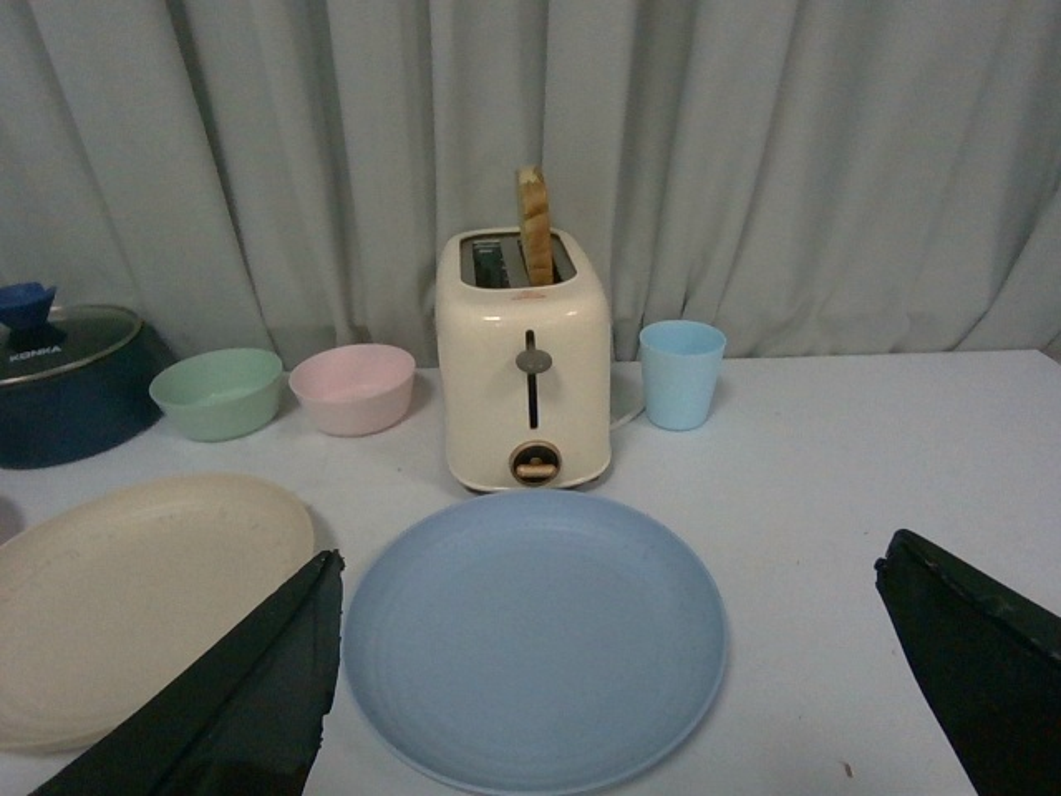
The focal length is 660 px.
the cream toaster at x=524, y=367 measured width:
12.5 cm
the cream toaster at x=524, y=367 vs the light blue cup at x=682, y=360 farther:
the light blue cup
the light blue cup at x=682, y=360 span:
10.8 cm
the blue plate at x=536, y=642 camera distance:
40.2 cm
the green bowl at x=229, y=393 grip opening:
11.4 cm
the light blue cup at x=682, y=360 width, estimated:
6.4 cm
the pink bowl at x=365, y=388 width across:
11.2 cm
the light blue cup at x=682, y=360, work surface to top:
8.4 cm
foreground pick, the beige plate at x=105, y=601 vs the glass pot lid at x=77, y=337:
the beige plate
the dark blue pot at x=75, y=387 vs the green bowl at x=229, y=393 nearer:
the dark blue pot
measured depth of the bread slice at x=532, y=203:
48.5 cm
